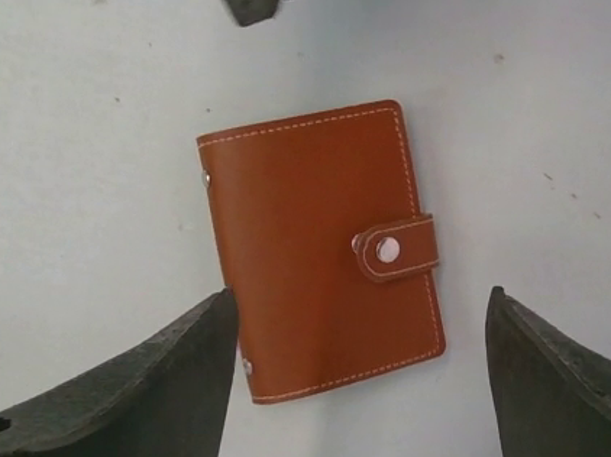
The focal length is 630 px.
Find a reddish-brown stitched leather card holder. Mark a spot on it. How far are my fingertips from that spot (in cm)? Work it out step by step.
Where the fingertips would meet: at (359, 308), depth ≈ 14.9 cm
Reddish-brown stitched leather card holder: at (323, 229), depth ≈ 23.4 cm
Forward = object depth - fingertip depth = 23.4 - 14.9 = 8.5 cm
Right of the fingertips ≈ -1.4 cm
Down from the fingertips ≈ -2.0 cm
Total distance = sqrt(forward^2 + right^2 + down^2) = sqrt(8.5^2 + (-1.4)^2 + (-2.0)^2) = 8.8 cm
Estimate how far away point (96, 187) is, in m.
0.23
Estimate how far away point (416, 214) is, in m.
0.24
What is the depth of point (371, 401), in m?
0.26
